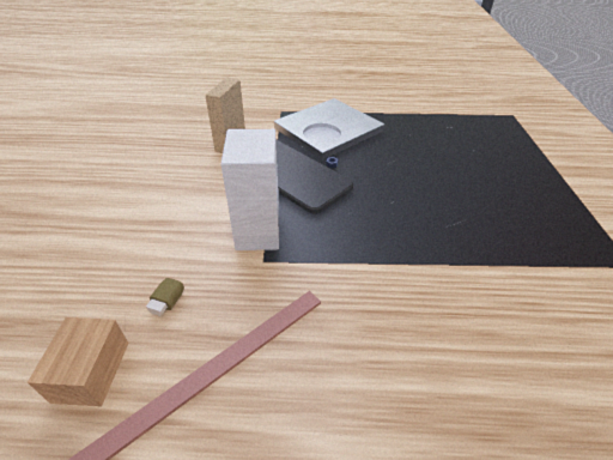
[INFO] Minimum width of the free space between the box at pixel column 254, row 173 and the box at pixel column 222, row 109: 114mm
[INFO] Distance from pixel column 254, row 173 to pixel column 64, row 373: 185mm
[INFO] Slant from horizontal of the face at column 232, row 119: 90 degrees
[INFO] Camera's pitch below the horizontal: 44 degrees
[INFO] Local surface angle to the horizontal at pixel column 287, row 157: 0 degrees
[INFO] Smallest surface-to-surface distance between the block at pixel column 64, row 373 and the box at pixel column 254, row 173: 117mm
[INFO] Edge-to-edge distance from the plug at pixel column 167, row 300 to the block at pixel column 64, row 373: 27mm
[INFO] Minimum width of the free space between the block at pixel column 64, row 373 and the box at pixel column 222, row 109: 262mm
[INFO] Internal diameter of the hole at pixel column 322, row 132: 50mm
